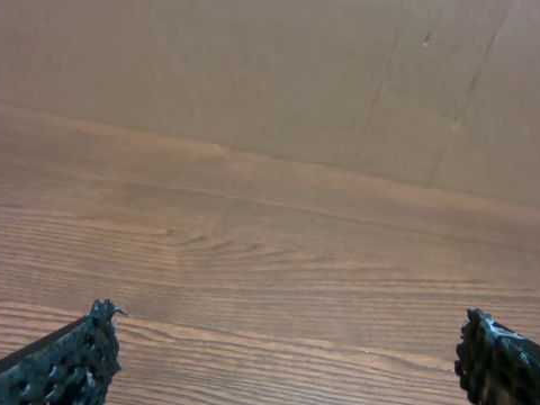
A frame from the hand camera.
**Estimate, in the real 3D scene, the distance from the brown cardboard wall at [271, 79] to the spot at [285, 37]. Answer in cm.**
6.3 centimetres.

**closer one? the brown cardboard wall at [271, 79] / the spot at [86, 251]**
The spot at [86, 251].

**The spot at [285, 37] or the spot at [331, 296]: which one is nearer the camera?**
The spot at [331, 296].

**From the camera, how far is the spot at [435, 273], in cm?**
41.5 centimetres.

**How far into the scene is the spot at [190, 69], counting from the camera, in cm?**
56.1 centimetres.

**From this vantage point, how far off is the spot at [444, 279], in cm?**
41.0 centimetres.

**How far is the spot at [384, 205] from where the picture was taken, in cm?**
54.1 centimetres.

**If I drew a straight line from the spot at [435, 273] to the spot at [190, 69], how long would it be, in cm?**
44.9 centimetres.

